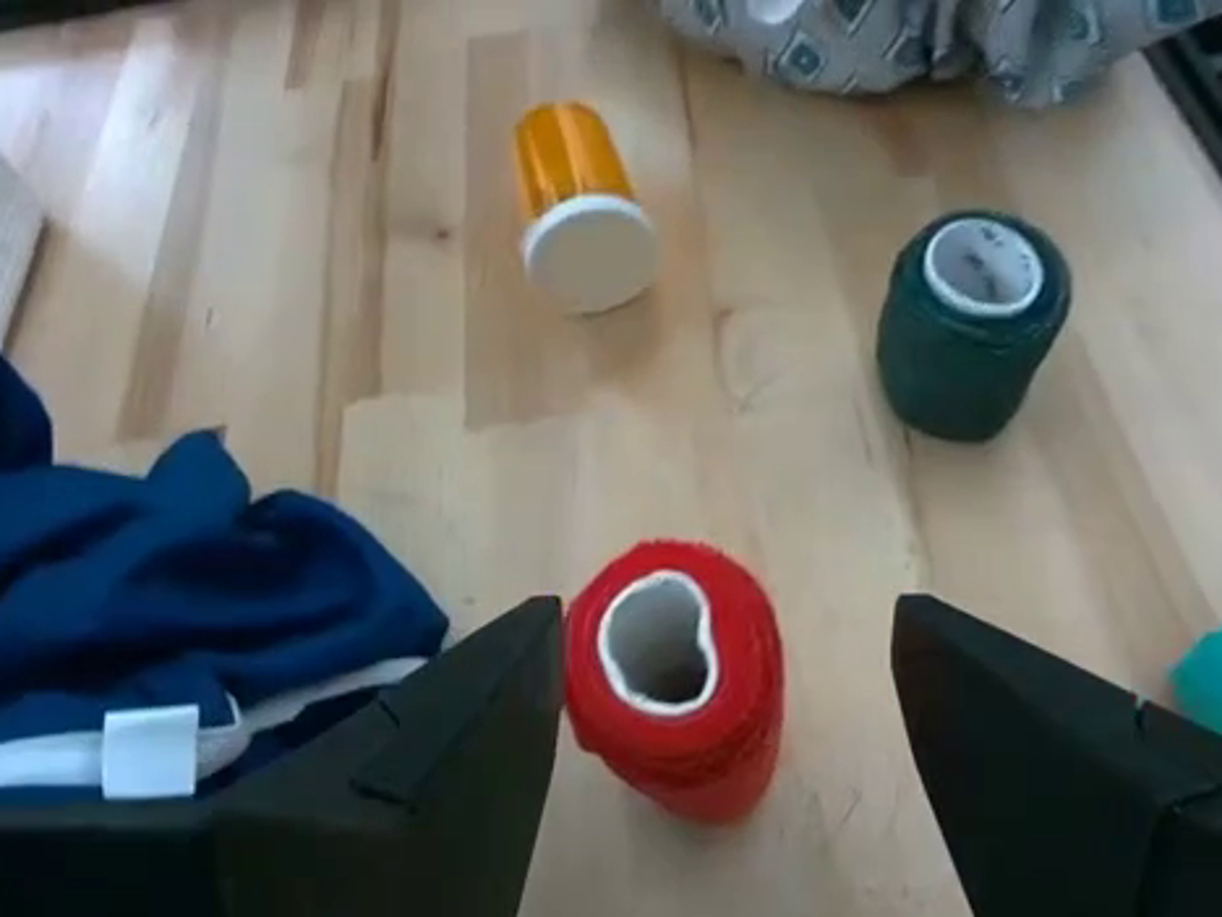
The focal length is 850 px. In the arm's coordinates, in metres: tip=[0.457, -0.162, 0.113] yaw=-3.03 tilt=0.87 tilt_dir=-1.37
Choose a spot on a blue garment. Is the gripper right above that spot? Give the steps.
Blue garment: at (63, 628)
Where the gripper would land: (740, 677)
Offset right in the image ≈ -0.136 m
Offset up in the image ≈ 0.020 m
Image right, in the arm's axes = (cos(yaw), sin(yaw)) = (cos(-3.03), sin(-3.03)) = (-0.994, -0.111)
Image up, in the arm's axes = (-sin(yaw), cos(yaw)) = (0.111, -0.994)
Move = offset right × image right + offset up × image up = -0.136 × (-0.994, -0.111) + 0.020 × (0.111, -0.994) = (0.137, -0.005) m
Goal = tip + move = (0.457, -0.162) + (0.137, -0.005) = (0.594, -0.167) m
Length of the move = √(0.137² + (-0.005)²) = 0.137 m
Lined up (within 0.02 m)? 0.137 ≥ 0.02, so no
